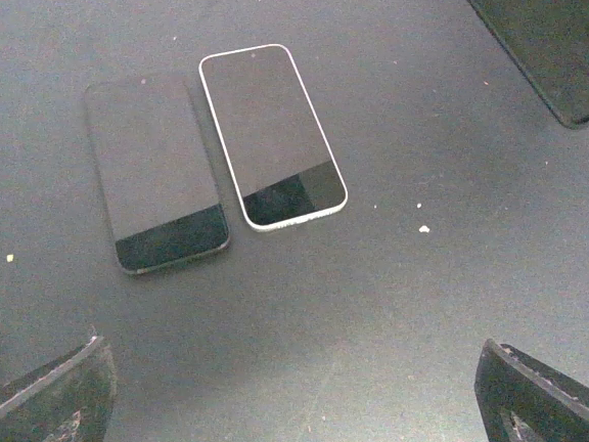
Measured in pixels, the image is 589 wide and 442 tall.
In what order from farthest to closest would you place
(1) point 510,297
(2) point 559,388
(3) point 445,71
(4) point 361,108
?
(3) point 445,71, (4) point 361,108, (1) point 510,297, (2) point 559,388

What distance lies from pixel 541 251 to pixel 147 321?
0.864ft

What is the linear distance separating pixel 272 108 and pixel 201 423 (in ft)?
0.684

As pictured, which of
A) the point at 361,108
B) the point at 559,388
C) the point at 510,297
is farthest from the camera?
the point at 361,108

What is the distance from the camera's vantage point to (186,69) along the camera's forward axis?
0.308 m

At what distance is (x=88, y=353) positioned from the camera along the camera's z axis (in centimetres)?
8.5

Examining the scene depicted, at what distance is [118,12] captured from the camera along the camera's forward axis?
12.78 inches

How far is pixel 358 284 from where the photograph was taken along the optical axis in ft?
0.829

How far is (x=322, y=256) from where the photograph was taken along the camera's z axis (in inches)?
10.15

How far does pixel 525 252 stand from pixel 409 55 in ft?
0.604

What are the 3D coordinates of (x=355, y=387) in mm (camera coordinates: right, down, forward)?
(35, 95, 228)

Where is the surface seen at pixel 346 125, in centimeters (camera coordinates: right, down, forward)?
(3.9, -7.2, 30.2)

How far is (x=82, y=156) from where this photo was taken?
0.881ft

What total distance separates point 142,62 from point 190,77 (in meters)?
0.039

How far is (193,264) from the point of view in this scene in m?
0.247

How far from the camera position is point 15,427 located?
0.206ft

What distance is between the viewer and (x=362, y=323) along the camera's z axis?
0.243m

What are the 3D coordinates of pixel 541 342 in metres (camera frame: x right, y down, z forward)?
(0.156, 0.077, 0.250)

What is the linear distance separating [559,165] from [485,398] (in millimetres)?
284

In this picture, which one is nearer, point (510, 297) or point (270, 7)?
point (510, 297)

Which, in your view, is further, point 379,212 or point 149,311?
point 379,212

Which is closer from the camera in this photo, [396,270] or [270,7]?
[396,270]

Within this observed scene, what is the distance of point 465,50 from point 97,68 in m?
0.303
